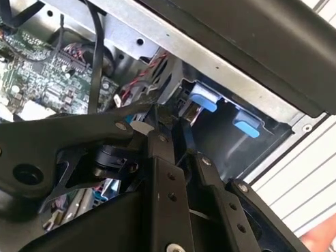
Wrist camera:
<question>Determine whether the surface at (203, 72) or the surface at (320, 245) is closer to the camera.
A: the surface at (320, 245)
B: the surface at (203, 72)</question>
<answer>B: the surface at (203, 72)</answer>
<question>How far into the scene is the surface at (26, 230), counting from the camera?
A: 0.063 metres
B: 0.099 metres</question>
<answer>A: 0.063 metres</answer>
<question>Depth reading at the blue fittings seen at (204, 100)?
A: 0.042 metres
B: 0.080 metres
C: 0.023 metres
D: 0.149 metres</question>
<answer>D: 0.149 metres</answer>
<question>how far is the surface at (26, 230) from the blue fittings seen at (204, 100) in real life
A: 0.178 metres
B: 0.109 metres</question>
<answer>B: 0.109 metres</answer>
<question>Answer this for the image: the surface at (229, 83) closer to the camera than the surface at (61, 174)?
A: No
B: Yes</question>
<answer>A: No</answer>
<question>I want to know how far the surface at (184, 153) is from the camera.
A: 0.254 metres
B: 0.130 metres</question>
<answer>B: 0.130 metres</answer>
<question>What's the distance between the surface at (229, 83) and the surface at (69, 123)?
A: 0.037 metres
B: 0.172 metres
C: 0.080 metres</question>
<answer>C: 0.080 metres</answer>
